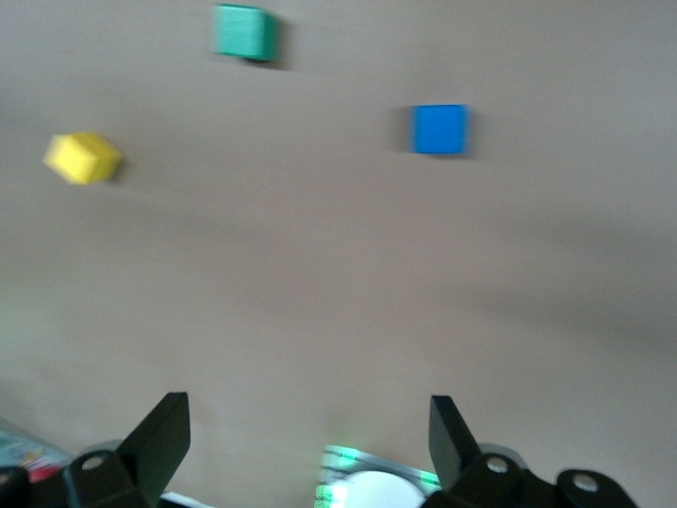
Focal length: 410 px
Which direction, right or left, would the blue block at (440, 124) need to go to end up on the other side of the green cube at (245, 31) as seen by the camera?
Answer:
left
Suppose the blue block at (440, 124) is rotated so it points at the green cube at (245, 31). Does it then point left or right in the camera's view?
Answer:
left
